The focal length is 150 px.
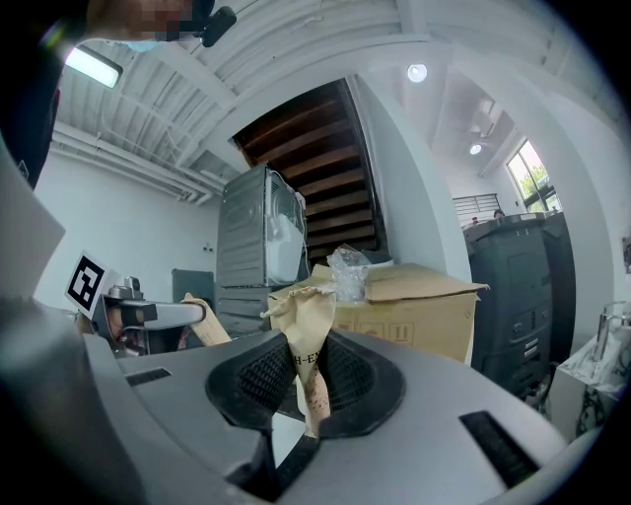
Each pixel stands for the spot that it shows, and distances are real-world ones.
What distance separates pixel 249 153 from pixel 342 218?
1435 millimetres

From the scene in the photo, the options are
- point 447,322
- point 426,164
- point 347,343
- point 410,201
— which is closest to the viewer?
point 347,343

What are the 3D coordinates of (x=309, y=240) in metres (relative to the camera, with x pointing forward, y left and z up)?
(2.372, 0.092, 0.184)

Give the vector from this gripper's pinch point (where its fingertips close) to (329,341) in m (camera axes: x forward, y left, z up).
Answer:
(-0.012, -0.017, -0.010)

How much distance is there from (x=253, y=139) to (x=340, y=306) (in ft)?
6.007

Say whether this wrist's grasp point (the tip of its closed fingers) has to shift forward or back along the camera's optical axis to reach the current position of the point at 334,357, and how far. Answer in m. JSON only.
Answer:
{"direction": "back", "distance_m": 0.019}

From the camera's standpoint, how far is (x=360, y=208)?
1.900 m

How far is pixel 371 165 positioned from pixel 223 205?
1650mm

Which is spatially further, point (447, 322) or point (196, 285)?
point (196, 285)

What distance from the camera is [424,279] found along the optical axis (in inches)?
14.42

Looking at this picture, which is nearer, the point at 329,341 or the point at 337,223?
the point at 329,341

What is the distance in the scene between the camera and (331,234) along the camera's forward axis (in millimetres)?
2251

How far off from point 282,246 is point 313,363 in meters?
0.814

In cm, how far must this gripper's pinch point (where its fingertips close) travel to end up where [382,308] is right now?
22.4

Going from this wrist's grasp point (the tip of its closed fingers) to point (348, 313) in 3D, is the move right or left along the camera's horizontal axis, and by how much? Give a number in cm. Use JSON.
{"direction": "right", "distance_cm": 7.9}

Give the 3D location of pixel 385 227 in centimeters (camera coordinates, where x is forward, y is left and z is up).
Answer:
(202.8, -101.8, 35.3)

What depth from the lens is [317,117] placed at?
46.19 inches

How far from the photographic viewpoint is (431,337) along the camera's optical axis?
22.9 cm

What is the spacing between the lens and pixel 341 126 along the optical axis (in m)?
1.205

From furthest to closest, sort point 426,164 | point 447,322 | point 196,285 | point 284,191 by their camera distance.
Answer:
point 196,285 > point 284,191 > point 426,164 > point 447,322

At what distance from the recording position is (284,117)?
3.915ft

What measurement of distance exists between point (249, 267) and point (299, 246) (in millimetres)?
386

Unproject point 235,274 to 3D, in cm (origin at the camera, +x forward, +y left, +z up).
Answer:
(86.1, 49.8, -14.4)

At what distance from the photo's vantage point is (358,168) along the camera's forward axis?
5.057 ft

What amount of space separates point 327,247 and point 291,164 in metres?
1.335

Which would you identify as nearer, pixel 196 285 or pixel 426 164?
pixel 426 164

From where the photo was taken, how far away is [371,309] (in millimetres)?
280
